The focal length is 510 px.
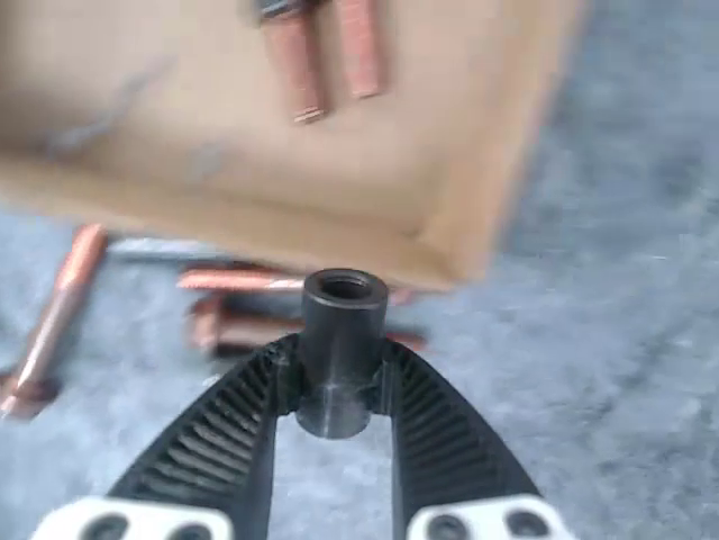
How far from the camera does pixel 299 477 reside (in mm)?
182

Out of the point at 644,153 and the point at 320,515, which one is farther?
the point at 320,515

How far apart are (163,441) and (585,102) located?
0.464 ft

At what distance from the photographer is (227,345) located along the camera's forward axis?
16.5 cm

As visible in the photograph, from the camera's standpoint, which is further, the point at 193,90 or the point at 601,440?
the point at 601,440

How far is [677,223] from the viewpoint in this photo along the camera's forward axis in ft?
0.52

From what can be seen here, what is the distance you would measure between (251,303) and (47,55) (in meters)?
0.10

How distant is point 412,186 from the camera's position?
0.16 m

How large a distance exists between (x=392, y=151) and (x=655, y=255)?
89 mm

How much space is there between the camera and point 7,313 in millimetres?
171

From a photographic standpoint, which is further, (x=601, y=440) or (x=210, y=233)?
(x=601, y=440)

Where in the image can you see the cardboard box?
(506,158)

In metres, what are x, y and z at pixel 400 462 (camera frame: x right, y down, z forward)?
(0.005, 0.034, 0.091)

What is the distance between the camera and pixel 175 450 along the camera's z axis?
8.9cm

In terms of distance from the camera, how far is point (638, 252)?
0.525 feet

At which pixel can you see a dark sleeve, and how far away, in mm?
(339,338), 107 mm

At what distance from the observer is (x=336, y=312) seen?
0.344 feet

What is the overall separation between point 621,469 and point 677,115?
0.389 ft

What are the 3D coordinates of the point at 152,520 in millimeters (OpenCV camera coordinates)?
(-32, 37, 74)
